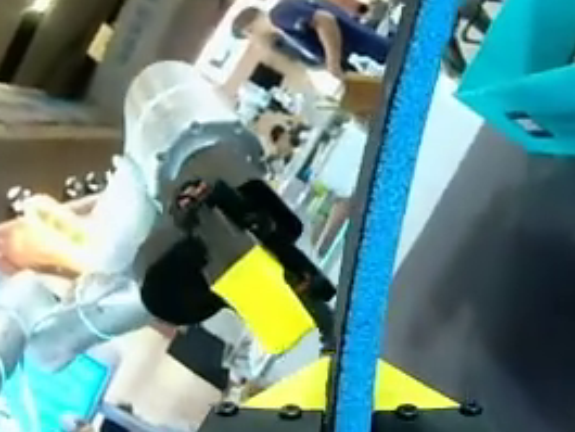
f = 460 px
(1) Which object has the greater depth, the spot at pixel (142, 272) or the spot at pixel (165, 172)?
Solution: the spot at pixel (165, 172)
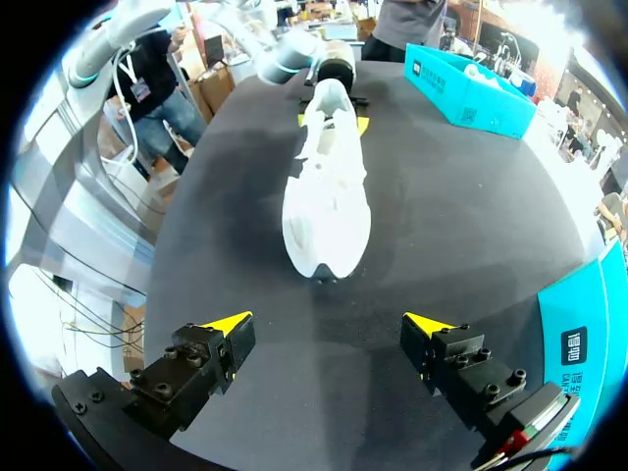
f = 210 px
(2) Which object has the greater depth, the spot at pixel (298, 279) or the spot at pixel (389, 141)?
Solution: the spot at pixel (389, 141)
